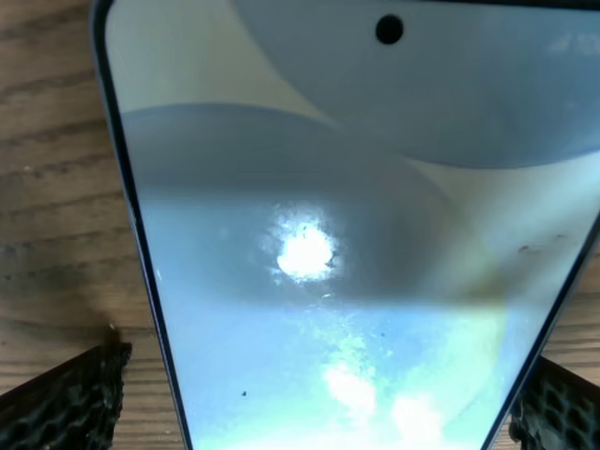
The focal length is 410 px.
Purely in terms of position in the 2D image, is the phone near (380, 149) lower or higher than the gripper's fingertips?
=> higher
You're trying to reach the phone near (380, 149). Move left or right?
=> right
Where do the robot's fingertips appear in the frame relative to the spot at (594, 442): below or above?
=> above
